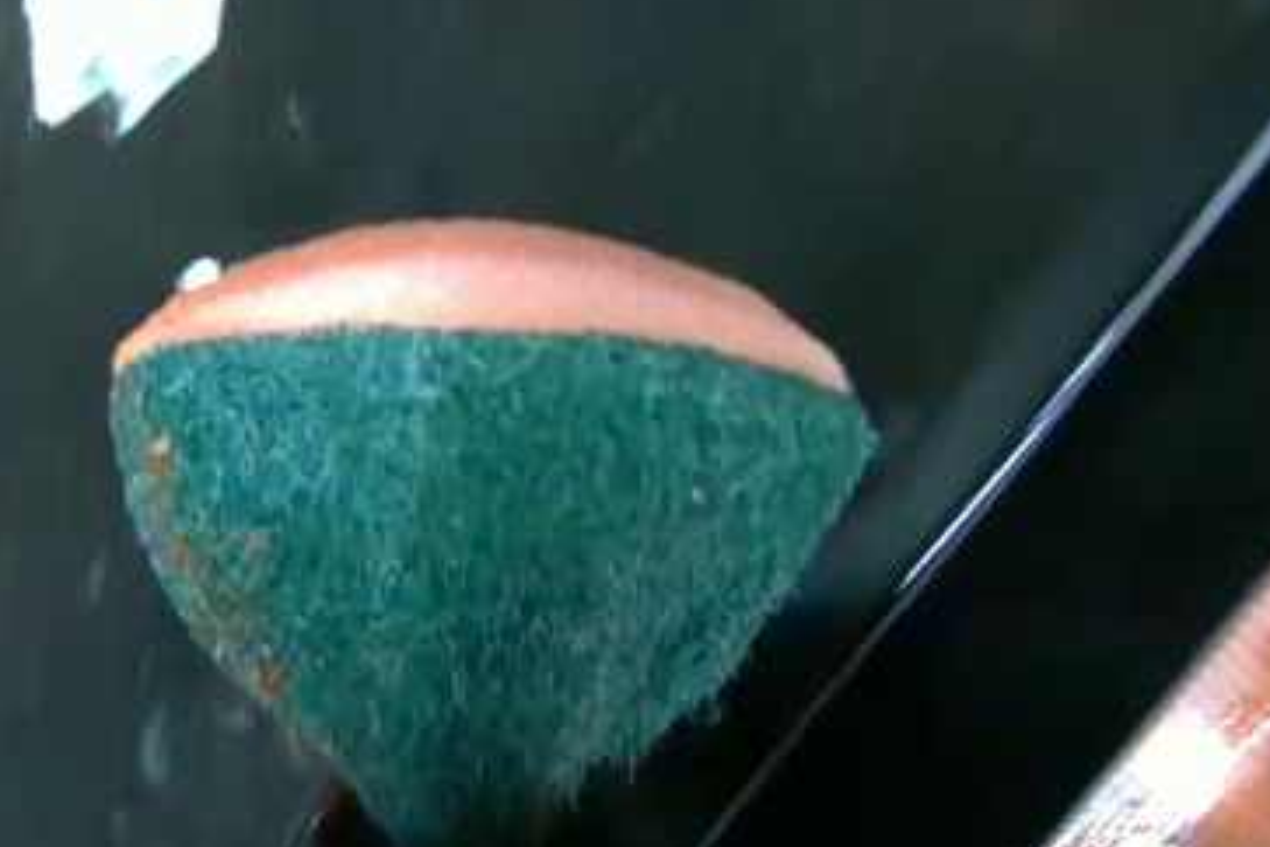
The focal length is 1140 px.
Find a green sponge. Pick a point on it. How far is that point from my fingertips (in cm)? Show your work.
Where the fingertips would meet: at (460, 784), depth ≈ 9.5 cm
Green sponge: at (481, 523), depth ≈ 6.8 cm
Ahead = object depth - fingertip depth = 6.8 - 9.5 = -2.7 cm
Right of the fingertips ≈ 0.2 cm
Down from the fingertips ≈ -2.5 cm
Straight-line distance = sqrt(ahead^2 + right^2 + down^2) = sqrt((-2.7)^2 + 0.2^2 + (-2.5)^2) = 3.7 cm
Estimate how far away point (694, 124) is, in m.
0.143
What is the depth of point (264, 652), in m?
0.072
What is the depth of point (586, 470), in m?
0.069
